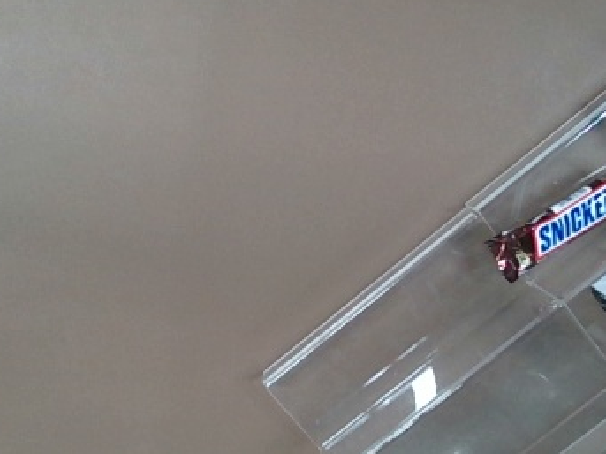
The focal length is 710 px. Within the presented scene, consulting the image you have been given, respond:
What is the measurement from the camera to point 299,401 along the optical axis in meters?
0.60

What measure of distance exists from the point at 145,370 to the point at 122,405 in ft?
0.12

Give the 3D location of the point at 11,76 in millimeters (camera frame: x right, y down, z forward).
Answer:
(-236, -122, 570)

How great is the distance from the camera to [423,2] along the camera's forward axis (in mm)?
564

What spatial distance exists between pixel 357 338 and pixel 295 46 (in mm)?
247

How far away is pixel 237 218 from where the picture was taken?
58.6cm

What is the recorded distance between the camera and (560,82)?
1.886ft

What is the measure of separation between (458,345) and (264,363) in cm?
16.6

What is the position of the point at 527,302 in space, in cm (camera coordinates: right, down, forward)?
(18.8, 6.4, 59.0)

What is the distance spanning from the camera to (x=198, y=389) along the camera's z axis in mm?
601

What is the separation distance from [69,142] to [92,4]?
0.365ft

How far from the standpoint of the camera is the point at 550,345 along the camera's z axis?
1.971 feet

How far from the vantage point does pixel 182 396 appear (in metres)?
0.60

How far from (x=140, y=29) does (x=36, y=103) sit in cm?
10.5

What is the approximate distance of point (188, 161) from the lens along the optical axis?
0.58m

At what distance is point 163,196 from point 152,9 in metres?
0.15

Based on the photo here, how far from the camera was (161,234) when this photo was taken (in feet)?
1.92

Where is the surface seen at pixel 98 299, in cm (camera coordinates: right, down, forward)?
(-17.4, 6.2, 59.1)
